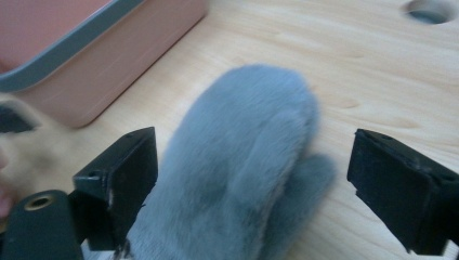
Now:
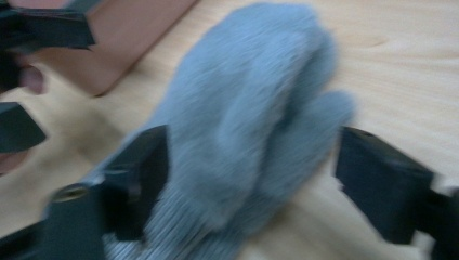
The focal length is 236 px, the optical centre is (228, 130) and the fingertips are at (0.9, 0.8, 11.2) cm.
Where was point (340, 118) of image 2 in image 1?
[326, 181]
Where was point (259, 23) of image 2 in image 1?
[259, 90]
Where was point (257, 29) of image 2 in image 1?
[257, 98]
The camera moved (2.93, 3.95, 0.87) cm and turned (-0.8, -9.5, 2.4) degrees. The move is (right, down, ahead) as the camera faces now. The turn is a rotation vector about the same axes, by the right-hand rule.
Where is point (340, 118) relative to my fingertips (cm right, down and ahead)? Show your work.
Match in image 1: (326, 181)
Lens distortion: small
Without the rotation = (326, 181) rotated by (0.8, 9.5, -2.4) degrees = (378, 177)
Shift in y = 177 - 118 = 59 px
Pixels from centre = 177 - 130 = 47 px
Depth = (focal length * move down - pixels from centre * move ahead) / shift = (236 * 3.95 - 47 * 0.87) / 59 = (932.2 - 40.89) / 59 = 891.31 / 59 = 15.1 cm
Right of the camera = (x - centre x) * depth / focal length = (340 - 228) * 15.1 / 236 = 7.2 cm
Down from the camera = (y - centre y) * depth / focal length = (118 - 130) * 15.1 / 236 = -0.8 cm
Offset = (right, down, depth) - fingertips = (7.2, -0.8, 15.1) - (0.9, 0.8, 11.2) = (6.3, -1.6, 3.9) cm
Would closing now pinch that exact spot? no
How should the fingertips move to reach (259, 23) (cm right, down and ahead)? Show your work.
Match in image 1: (259, 90)
Lens distortion: small
Without the rotation = (259, 90) rotated by (0.8, 9.5, -2.4) degrees = (298, 83)
Shift in y = 83 - 23 = 60 px
Pixels from centre = 83 - 130 = -47 px
Depth = (focal length * move down - pixels from centre * move ahead) / shift = (236 * 3.95 - (-47) * 0.87) / 60 = (932.2 - (-40.89)) / 60 = 973.09 / 60 = 16.2 cm
Right of the camera = (x - centre x) * depth / focal length = (259 - 228) * 16.2 / 236 = 2.1 cm
Down from the camera = (y - centre y) * depth / focal length = (23 - 130) * 16.2 / 236 = -7.3 cm
Offset = (right, down, depth) - fingertips = (2.1, -7.3, 16.2) - (0.9, 0.8, 11.2) = (1.2, -8.1, 5.0) cm
Would closing now pinch that exact spot? no
